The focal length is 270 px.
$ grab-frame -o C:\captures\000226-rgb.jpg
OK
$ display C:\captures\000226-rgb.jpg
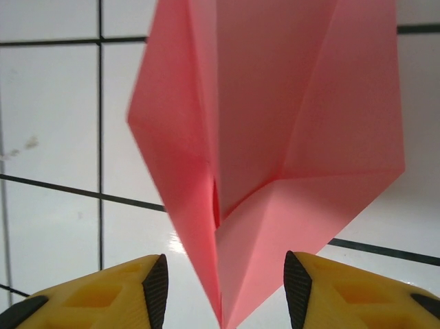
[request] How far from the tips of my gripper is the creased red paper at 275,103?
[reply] 3.0 inches
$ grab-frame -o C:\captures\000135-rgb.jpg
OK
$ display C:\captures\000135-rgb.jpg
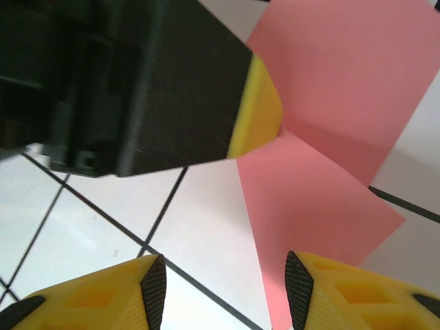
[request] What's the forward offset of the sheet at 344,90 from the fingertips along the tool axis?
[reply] 4.0 inches
